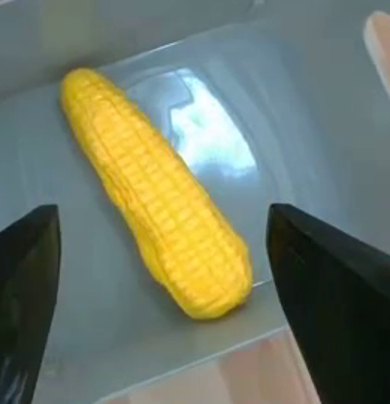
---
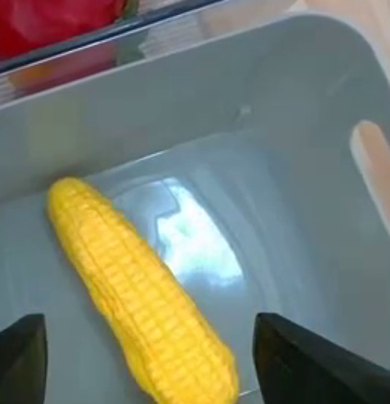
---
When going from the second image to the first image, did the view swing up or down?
Down

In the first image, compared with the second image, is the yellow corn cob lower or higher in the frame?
Higher

